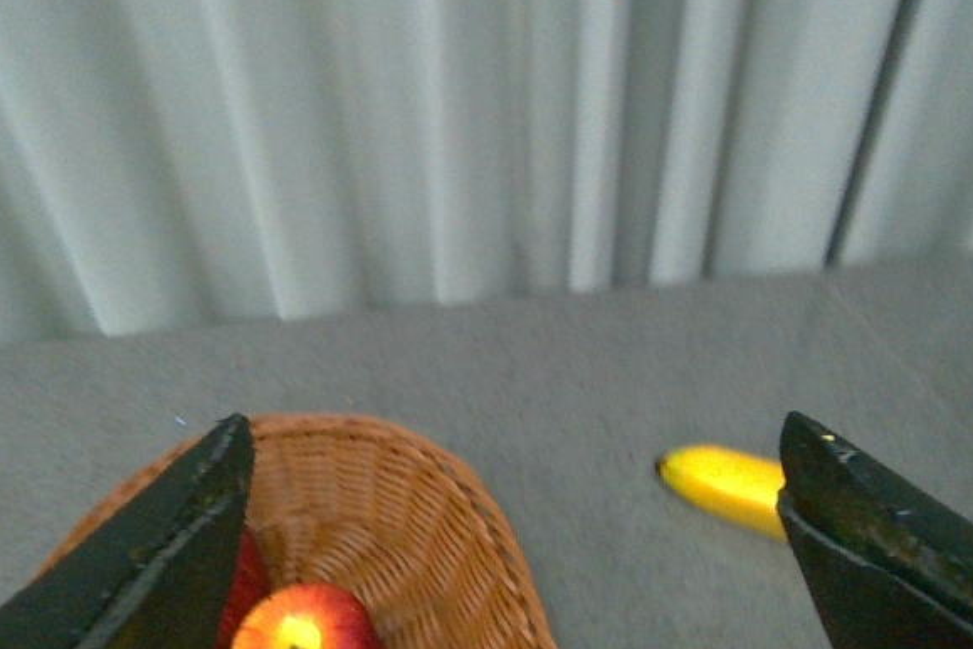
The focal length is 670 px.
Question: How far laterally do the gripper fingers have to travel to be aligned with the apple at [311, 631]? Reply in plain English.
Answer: The horizontal offset in the image from the tool tip to the apple at [311, 631] is 2.5 in to the left.

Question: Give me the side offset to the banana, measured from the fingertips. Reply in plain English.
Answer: Seen from the wrist camera, the banana is offset from the fingertips by 6.2 in to the right.

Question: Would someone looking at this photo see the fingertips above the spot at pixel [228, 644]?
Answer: Yes.

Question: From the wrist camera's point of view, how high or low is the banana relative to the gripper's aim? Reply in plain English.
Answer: In the tool frame, the banana's up/down displacement from the approach line is 8.7 in down.

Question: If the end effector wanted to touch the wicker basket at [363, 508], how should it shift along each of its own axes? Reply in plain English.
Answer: Getting the fingertips onto the wicker basket requires moving 2.1 in to the left, 9.3 in down and 7.6 in forward.

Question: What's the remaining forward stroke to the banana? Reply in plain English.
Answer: Only counting the approach direction, the banana is forward of the fingertip plane by 7.7 in.

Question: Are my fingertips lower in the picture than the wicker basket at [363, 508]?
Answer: No.

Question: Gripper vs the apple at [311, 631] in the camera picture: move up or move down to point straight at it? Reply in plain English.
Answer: To point right at the apple at [311, 631], the image-frame shift for the gripper is down.

